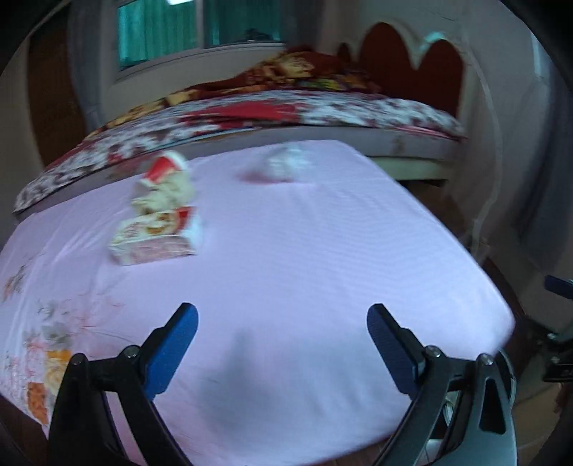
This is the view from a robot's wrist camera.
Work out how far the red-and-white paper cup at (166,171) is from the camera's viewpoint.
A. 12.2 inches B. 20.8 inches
A. 12.2 inches
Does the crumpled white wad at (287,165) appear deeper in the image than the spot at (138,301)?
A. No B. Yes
B. Yes
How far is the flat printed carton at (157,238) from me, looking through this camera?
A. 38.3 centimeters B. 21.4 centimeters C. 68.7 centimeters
B. 21.4 centimeters
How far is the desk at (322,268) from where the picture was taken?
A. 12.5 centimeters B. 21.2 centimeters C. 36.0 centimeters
B. 21.2 centimeters
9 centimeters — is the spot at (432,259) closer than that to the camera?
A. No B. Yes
A. No
